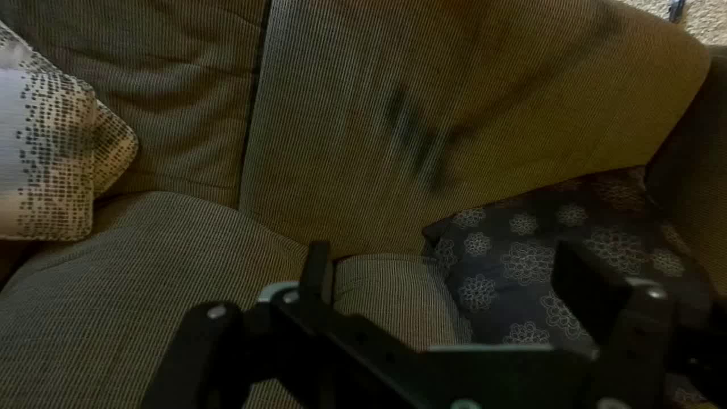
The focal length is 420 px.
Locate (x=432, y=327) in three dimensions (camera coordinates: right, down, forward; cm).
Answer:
(12.7, 23.0, 79.0)

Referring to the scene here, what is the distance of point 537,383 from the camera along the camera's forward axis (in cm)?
8.6

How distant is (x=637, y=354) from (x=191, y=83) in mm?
821

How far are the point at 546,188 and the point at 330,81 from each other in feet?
1.667

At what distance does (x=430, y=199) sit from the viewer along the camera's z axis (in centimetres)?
87.6

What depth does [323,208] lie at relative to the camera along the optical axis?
0.857 metres

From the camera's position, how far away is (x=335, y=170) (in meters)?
0.821

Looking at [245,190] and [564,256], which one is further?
[245,190]

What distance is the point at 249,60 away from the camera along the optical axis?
2.494 ft

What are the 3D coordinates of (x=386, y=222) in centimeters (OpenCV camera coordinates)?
(4.4, 3.5, 88.5)

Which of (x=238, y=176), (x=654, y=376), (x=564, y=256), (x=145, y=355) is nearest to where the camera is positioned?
(x=654, y=376)

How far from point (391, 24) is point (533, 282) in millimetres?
513

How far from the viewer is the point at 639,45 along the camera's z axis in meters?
0.735

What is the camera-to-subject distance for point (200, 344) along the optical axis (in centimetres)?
9.6

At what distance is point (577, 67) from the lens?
29.40 inches

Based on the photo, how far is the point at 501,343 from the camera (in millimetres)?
713

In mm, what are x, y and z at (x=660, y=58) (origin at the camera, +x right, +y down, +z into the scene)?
(525, -263, 743)

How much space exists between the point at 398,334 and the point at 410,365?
716mm

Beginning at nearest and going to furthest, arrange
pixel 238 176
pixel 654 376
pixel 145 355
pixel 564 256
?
pixel 654 376
pixel 564 256
pixel 145 355
pixel 238 176

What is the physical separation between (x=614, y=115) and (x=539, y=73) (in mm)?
182

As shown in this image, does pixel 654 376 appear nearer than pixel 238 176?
Yes

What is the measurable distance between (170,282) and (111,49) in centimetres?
43.0

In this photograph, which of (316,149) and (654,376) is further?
(316,149)
